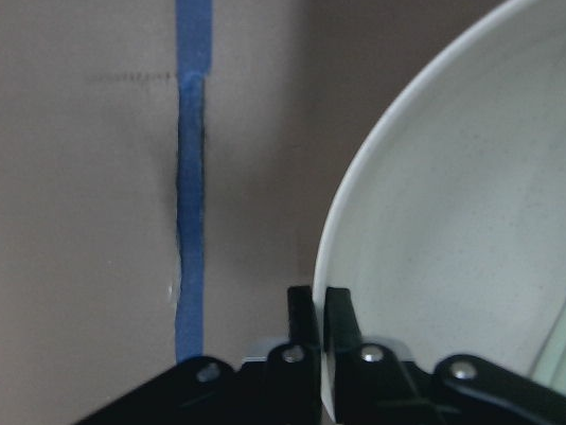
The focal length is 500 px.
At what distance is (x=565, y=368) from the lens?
176 mm

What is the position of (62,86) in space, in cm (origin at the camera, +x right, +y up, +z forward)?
(-6.4, 3.7, 14.4)

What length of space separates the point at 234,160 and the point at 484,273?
91 mm

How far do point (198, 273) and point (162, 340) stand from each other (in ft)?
0.108

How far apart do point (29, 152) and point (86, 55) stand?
0.036 metres

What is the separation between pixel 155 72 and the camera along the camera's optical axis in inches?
5.62

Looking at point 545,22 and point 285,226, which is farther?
point 285,226

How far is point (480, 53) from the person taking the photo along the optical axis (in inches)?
4.80

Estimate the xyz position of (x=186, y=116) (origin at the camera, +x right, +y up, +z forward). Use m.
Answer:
(-0.029, 0.029, 0.149)

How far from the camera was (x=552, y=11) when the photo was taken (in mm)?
117

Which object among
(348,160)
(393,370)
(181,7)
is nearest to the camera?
(393,370)

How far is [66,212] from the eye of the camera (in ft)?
0.530

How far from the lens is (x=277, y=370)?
10.7cm

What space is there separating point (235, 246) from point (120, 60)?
2.71 inches

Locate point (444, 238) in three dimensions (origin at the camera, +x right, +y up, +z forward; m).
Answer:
(0.052, -0.008, 0.158)

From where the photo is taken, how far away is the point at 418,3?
136mm

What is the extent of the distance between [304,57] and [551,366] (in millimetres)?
138

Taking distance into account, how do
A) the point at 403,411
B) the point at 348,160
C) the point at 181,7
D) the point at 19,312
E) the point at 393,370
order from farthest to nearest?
1. the point at 19,312
2. the point at 348,160
3. the point at 181,7
4. the point at 393,370
5. the point at 403,411

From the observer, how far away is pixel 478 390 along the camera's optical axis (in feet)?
0.326

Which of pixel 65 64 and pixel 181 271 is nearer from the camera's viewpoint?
pixel 65 64

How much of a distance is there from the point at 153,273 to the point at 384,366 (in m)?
0.094

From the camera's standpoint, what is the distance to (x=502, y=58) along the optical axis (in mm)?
126

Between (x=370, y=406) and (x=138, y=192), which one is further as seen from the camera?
(x=138, y=192)
